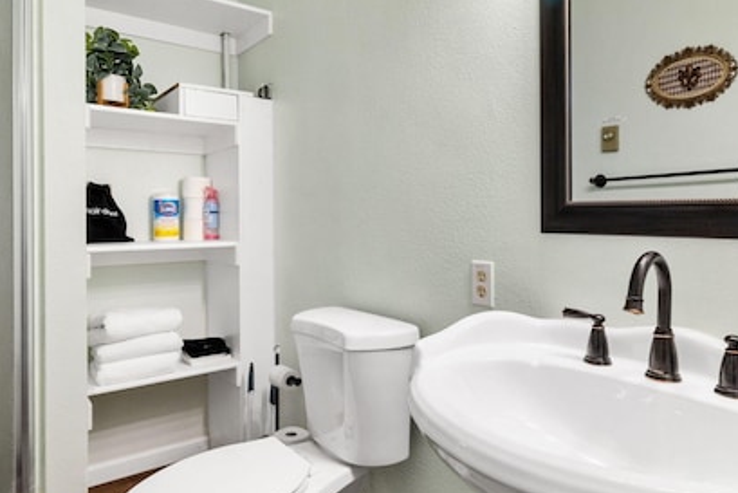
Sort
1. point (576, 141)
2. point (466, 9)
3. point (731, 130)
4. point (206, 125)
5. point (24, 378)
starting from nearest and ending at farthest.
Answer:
1. point (731, 130)
2. point (576, 141)
3. point (466, 9)
4. point (24, 378)
5. point (206, 125)

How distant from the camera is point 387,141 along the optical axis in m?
1.52

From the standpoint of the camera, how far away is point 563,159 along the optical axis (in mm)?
1062

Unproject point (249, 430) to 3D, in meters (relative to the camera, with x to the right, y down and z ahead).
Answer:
(-0.48, 0.73, 2.01)

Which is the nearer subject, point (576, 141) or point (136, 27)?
point (576, 141)

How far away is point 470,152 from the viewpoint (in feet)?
4.16

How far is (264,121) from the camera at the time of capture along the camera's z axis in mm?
2036

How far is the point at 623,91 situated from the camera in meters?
0.99

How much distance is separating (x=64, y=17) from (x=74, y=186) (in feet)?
1.75

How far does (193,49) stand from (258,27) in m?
0.35

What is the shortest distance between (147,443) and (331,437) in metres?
1.17

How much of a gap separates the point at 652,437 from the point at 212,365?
1578 millimetres

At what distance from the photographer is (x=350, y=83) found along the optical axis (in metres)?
1.64

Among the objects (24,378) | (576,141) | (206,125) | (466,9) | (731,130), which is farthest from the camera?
(206,125)

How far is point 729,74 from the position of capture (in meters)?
0.85

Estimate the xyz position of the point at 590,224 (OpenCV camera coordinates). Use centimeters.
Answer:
(44, -4, 102)

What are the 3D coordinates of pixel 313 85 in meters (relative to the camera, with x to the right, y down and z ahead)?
(-0.21, -0.59, 1.83)

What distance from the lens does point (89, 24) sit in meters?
1.98

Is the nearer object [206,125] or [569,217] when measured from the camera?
[569,217]

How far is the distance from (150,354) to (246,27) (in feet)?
4.64

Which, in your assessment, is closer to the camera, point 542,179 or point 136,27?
point 542,179

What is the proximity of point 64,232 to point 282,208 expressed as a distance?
77 centimetres

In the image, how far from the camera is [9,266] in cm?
149
